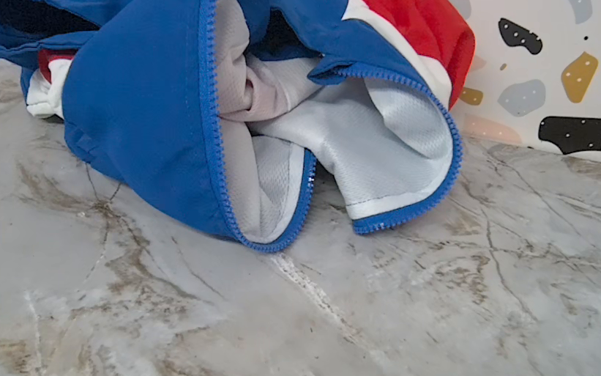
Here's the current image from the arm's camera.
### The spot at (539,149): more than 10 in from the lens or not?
Yes.

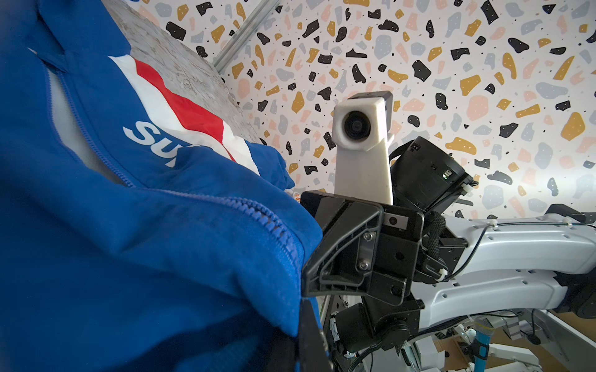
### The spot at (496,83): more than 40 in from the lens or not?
No.

